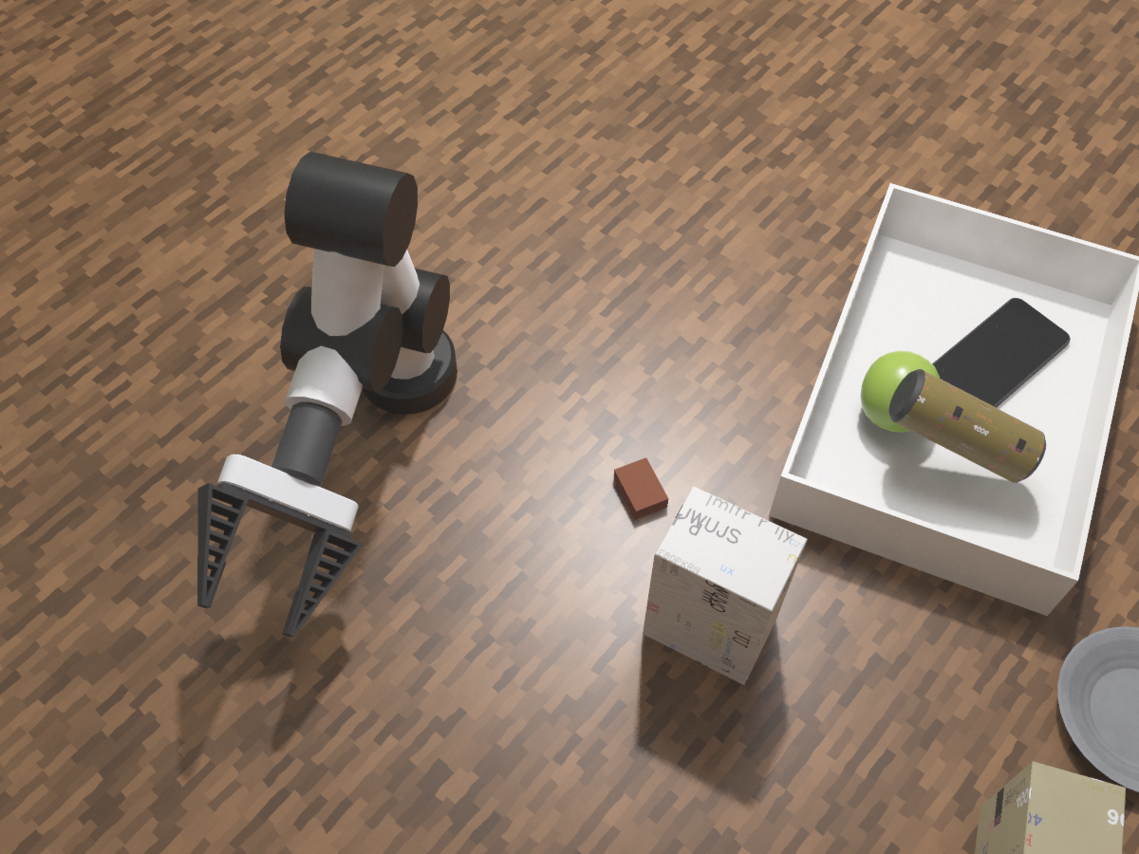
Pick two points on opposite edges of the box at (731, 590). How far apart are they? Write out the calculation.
Real size ≈ 10.2 cm
Edge pixels: (655, 554), (777, 613)
Size in pixels = √((777 − 655)² + (613 − 554)²) = 136 px
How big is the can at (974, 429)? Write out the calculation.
Real size ≈ 14.0 cm
Edge pixels: (896, 389), (1039, 463)
Size in pixels = √((1039 − 896)² + (463 − 389)²) = 161 px
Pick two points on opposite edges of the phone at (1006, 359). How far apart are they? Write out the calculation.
Real size ≈ 7.5 cm
Edge pixels: (977, 326), (1026, 381)
Size in pixels = √((1026 − 977)² + (381 − 326)²) = 74 px
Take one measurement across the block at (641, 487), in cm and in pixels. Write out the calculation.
Real size ≈ 5.2 cm
Edge pixels: (629, 464), (653, 511)
Size in pixels = √((653 − 629)² + (511 − 464)²) = 53 px
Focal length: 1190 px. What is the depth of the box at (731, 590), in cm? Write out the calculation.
Depth = focal length × real size / size in pixels = 1190 × 10.2 / 136 = 89.2 cm
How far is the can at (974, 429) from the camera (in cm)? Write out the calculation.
Depth = focal length × real size / size in pixels = 1190 × 14.0 / 161 = 103.5 cm
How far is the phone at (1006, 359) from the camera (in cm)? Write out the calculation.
Depth = focal length × real size / size in pixels = 1190 × 7.5 / 74 = 120.6 cm
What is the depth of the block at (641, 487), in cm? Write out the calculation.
Depth = focal length × real size / size in pixels = 1190 × 5.2 / 53 = 116.8 cm
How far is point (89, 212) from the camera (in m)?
1.310
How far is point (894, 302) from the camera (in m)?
1.245
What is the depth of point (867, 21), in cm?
148.4
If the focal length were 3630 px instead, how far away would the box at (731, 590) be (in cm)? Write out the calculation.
Depth = focal length × real size / size in pixels = 3630 × 10.2 / 136 = 272.2 cm
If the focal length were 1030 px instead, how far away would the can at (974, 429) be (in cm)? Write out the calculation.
Depth = focal length × real size / size in pixels = 1030 × 14.0 / 161 = 89.6 cm
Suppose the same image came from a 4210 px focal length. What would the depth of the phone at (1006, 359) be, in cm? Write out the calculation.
Depth = focal length × real size / size in pixels = 4210 × 7.5 / 74 = 426.7 cm
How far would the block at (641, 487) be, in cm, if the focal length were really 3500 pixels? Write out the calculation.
Depth = focal length × real size / size in pixels = 3500 × 5.2 / 53 = 343.4 cm
